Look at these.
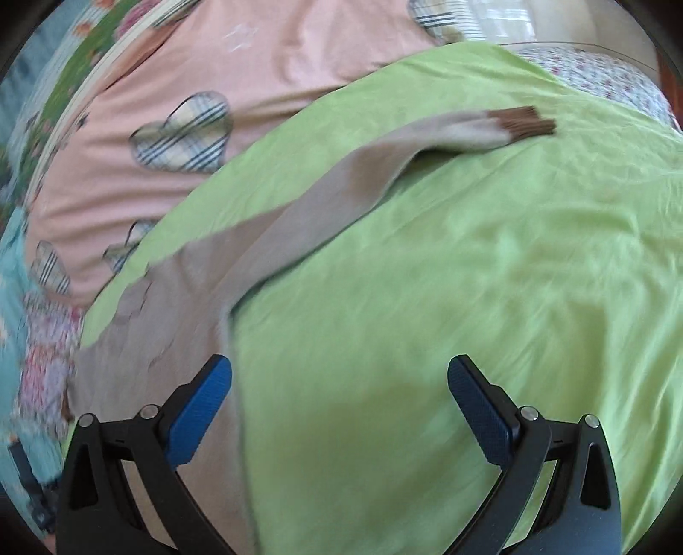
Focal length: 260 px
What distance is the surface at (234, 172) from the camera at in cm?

It's 39.7 cm away.

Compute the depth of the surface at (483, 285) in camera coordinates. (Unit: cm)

It's 13.2 cm away.

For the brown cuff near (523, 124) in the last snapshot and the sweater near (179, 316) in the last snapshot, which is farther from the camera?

The sweater is more distant.

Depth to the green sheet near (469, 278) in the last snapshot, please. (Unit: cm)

Approximately 13.9 cm.

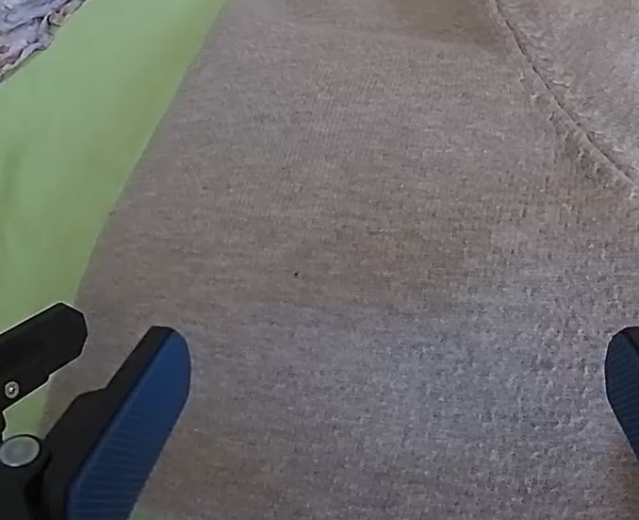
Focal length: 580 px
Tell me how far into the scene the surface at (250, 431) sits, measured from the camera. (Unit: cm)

The camera is 17.8 cm from the surface at (250, 431).

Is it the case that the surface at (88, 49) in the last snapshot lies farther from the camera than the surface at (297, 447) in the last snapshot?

Yep.

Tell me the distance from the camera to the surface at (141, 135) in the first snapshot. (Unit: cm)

About 32.2 cm.

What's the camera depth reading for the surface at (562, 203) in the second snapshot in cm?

I'd estimate 16.5 cm.

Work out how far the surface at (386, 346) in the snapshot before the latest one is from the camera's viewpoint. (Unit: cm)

I'd estimate 14.4 cm.

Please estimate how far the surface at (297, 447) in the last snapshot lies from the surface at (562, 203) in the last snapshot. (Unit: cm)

Around 10.9 cm.

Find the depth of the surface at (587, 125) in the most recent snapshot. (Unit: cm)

About 17.7 cm from the camera.

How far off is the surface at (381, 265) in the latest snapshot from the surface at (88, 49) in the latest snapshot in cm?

Around 40.8 cm.

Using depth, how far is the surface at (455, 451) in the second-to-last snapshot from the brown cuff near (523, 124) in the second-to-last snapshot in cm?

I get 27.6 cm.

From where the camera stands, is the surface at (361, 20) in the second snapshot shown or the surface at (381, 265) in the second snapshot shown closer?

Looks like the surface at (381, 265) in the second snapshot shown.

